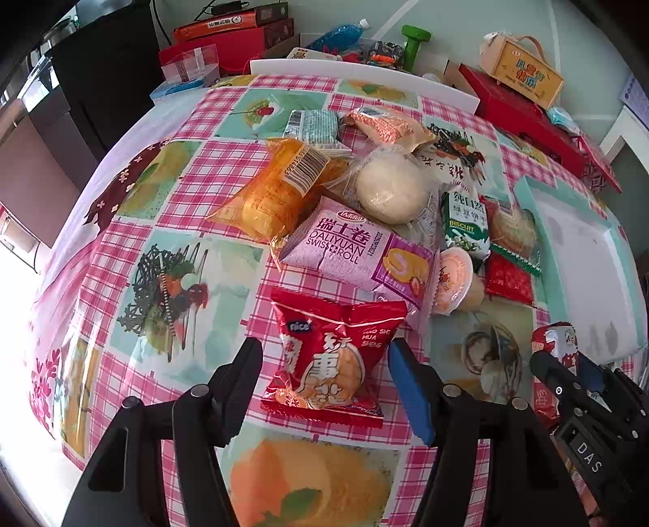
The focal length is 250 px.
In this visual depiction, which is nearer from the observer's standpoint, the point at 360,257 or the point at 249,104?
the point at 360,257

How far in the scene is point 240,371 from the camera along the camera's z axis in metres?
0.09

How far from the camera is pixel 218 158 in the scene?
8.89 inches

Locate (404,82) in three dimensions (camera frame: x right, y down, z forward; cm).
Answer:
(13.0, -31.6, 29.4)

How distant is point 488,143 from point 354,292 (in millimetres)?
301

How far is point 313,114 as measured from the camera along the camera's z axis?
0.22 meters

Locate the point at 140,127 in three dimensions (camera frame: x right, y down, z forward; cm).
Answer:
(-29.2, -24.2, 26.2)

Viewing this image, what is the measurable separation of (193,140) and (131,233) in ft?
0.44

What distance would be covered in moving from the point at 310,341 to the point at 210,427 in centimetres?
6.6

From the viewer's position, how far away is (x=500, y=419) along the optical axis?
0.06 meters

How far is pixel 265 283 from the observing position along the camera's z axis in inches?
6.86

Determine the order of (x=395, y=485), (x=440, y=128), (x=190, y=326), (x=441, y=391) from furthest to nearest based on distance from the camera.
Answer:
1. (x=440, y=128)
2. (x=190, y=326)
3. (x=395, y=485)
4. (x=441, y=391)

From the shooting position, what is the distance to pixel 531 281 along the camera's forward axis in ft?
0.56

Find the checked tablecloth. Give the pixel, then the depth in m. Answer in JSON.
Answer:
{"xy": [195, 170], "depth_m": 0.219}

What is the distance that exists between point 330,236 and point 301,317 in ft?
0.18

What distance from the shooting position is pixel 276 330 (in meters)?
0.16

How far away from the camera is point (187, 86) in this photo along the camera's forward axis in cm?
33.5

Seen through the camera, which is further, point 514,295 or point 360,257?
point 514,295
